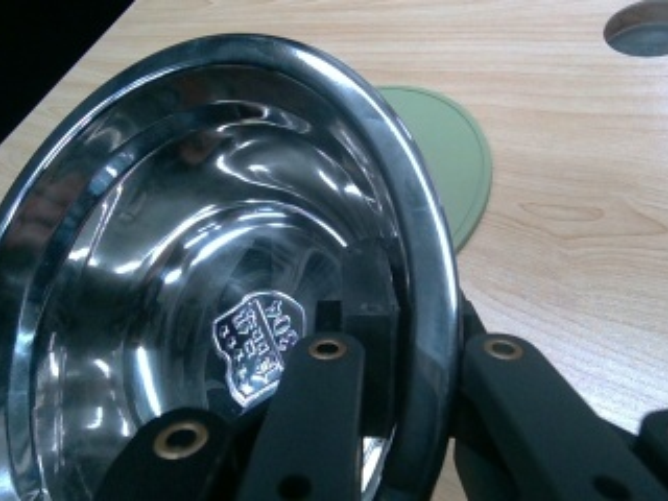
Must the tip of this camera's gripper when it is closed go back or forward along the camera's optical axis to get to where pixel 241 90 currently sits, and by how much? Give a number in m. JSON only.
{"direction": "forward", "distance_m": 0.022}

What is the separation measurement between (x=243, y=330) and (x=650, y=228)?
0.574ft

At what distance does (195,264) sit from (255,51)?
8.9 centimetres

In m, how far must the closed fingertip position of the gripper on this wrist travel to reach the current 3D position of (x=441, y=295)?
0.035

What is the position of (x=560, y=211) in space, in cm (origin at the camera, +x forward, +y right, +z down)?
(21.0, 10.7, -1.8)

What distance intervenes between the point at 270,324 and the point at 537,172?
156mm

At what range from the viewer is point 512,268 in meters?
0.205

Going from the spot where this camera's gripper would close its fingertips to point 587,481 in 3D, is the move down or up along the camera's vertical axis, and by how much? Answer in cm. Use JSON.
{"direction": "down", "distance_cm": 1.8}

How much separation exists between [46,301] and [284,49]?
132 mm

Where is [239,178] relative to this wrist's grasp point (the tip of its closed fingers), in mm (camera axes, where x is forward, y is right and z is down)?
(55, -47, -33)

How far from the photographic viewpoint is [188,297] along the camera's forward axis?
17.5 centimetres

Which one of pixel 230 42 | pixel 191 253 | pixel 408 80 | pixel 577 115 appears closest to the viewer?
pixel 230 42

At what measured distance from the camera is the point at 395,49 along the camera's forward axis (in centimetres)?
31.9

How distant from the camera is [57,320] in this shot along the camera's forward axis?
17.2 cm

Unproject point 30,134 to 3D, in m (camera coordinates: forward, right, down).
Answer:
(0.472, -0.311, -0.119)

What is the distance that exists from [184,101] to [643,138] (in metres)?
0.208

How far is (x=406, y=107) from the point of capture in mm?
280

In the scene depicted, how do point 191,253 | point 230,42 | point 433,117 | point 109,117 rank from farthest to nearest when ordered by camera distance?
point 433,117 → point 191,253 → point 109,117 → point 230,42

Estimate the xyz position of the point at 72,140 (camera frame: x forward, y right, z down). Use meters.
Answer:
(0.157, -0.090, -0.038)

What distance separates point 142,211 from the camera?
176mm

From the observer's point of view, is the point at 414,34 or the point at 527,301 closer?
the point at 527,301

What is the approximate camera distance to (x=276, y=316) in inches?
6.26

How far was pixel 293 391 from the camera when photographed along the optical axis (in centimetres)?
6.2

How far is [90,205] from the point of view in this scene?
17.3cm

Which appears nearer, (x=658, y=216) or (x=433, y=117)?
(x=658, y=216)

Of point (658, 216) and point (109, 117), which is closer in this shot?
point (109, 117)

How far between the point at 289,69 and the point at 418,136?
0.169 m
